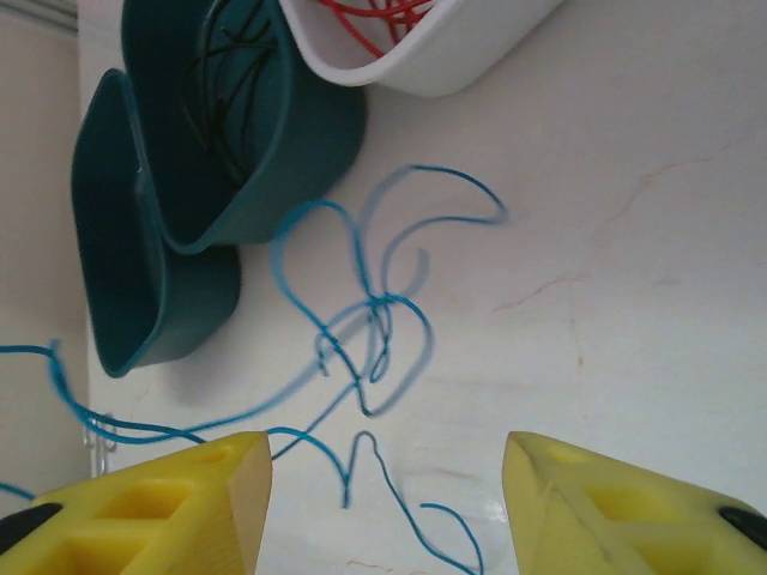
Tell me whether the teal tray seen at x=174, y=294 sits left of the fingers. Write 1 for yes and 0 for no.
1

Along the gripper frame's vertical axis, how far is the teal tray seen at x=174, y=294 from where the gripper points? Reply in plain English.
Go 74 millimeters down.

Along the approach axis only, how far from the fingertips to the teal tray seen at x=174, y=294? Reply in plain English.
Looks like 211 millimeters.

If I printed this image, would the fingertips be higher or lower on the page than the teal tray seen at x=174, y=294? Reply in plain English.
The fingertips are lower in the image.

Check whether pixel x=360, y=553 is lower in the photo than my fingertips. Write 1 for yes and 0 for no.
1.

